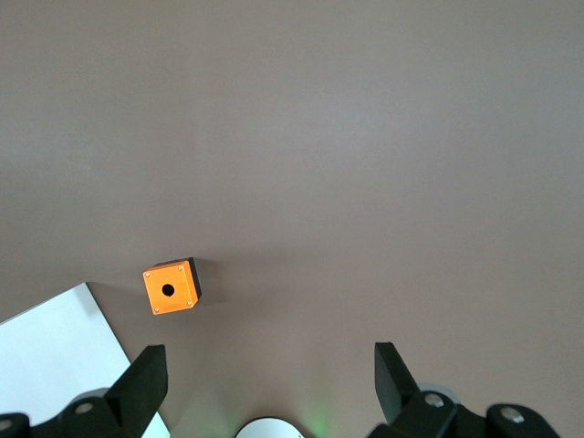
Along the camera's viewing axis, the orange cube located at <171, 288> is 60.6 centimeters out.
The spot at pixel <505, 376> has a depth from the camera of 68.6 centimeters.
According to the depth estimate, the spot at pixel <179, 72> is 61.9 centimeters from the camera.
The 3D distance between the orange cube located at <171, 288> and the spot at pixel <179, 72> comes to 37.9 centimeters.
